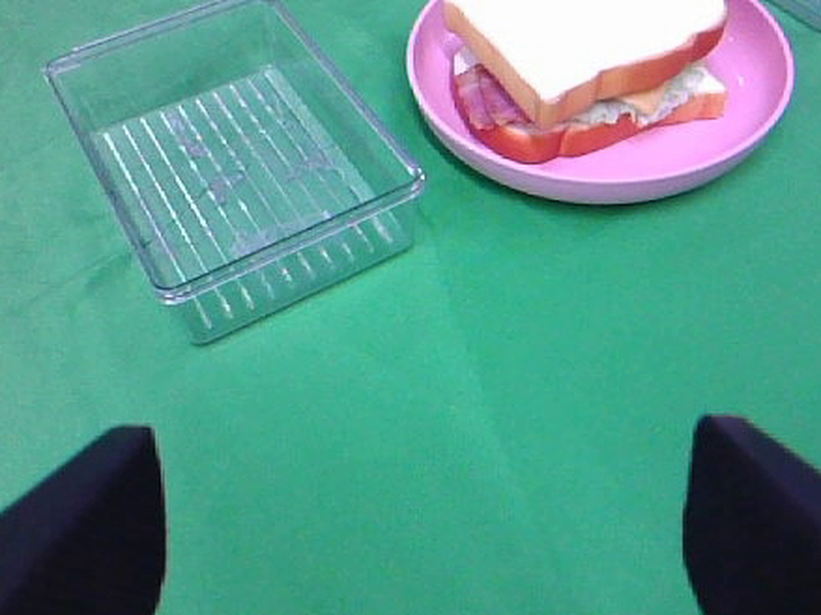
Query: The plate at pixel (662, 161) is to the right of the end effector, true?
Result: yes
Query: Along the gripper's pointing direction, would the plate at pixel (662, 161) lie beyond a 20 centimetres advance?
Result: yes
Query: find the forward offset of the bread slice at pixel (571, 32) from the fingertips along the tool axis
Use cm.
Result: 39.5 centimetres more.
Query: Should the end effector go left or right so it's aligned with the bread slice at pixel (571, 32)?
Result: Easy: right.
